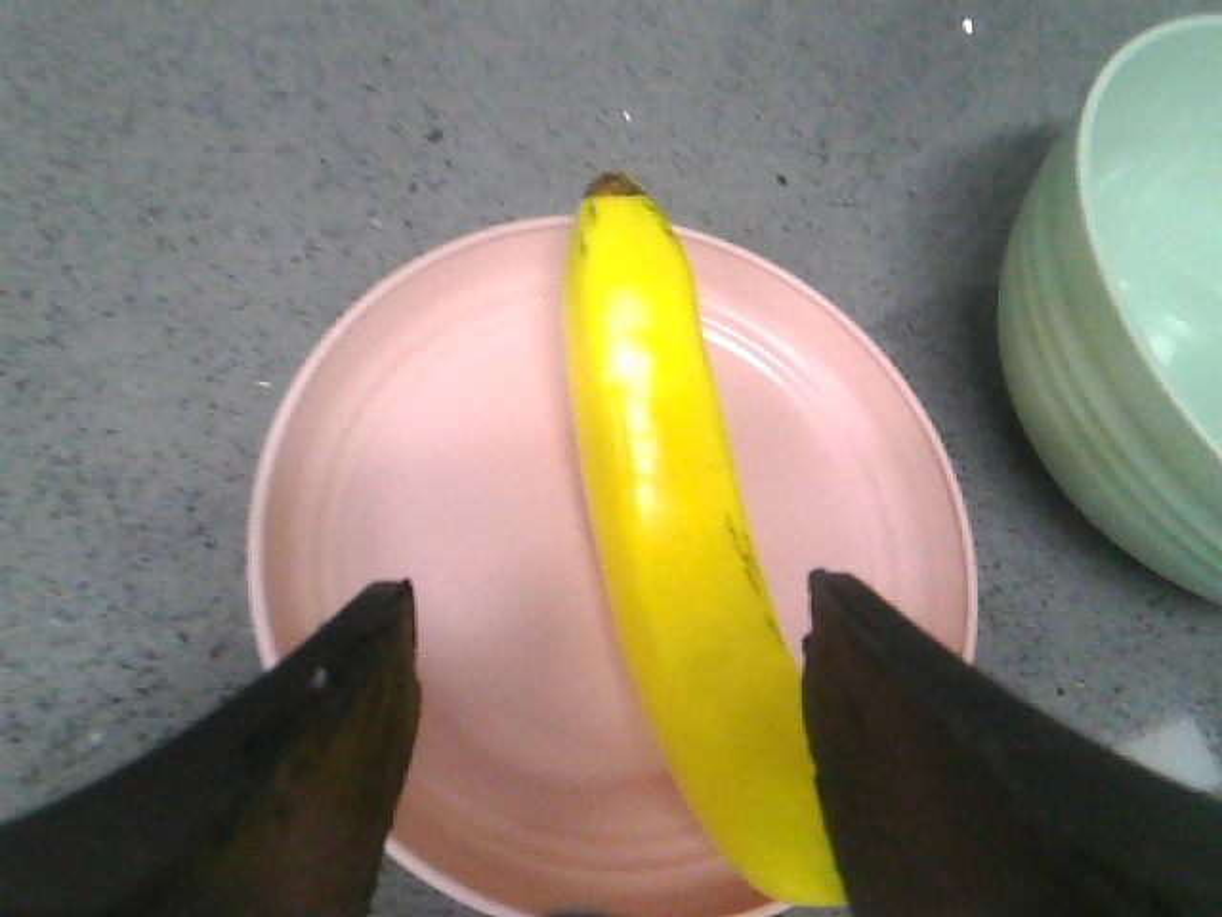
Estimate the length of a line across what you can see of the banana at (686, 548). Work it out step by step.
Real size ≈ 3.8 cm
Edges: (601, 571), (751, 531)
Size in pixels = √((751 − 601)² + (571 − 531)²) = 155 px
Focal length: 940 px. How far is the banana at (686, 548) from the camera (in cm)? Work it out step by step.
Distance from the camera = focal length × real size / size in pixels = 940 × 3.8 / 155 = 23.0 cm
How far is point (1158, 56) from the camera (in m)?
0.281
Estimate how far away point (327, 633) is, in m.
0.096
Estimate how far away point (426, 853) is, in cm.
20.7
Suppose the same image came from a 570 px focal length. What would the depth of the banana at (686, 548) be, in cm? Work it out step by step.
Distance from the camera = focal length × real size / size in pixels = 570 × 3.8 / 155 = 14.0 cm
